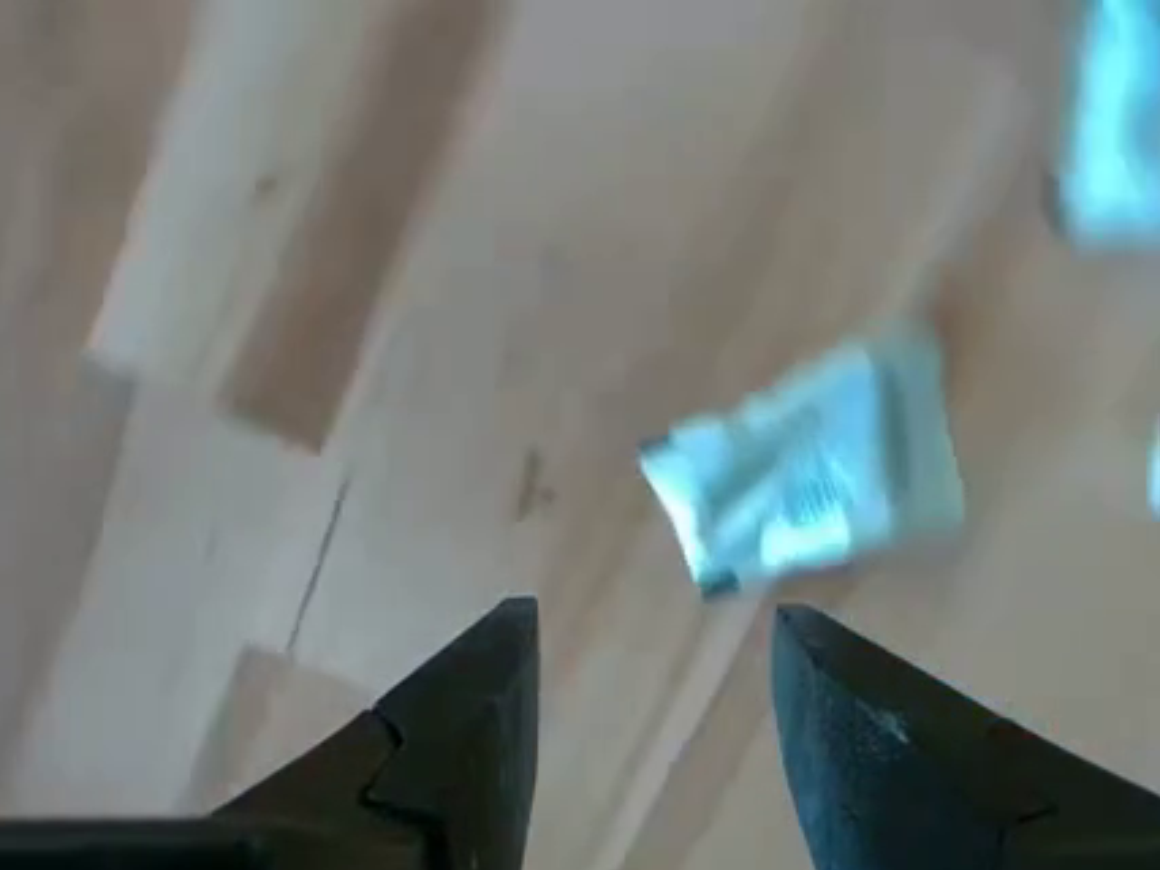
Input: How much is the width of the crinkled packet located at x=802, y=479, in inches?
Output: I'd put it at 1.4 in.
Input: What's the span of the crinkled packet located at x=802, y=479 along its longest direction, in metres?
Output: It's about 0.056 m long.
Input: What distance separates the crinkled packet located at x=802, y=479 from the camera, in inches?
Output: The camera is 6.5 in from the crinkled packet located at x=802, y=479.
